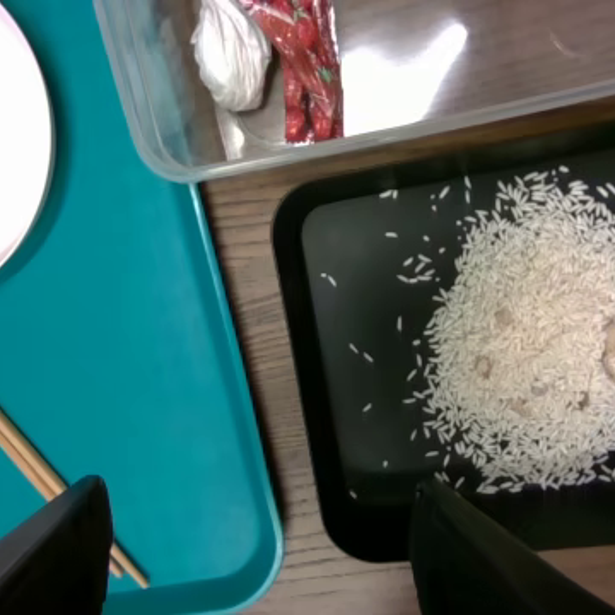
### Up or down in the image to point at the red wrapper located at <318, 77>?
up

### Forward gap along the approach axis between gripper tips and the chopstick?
18.9cm

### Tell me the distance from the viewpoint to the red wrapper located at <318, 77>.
25.9cm

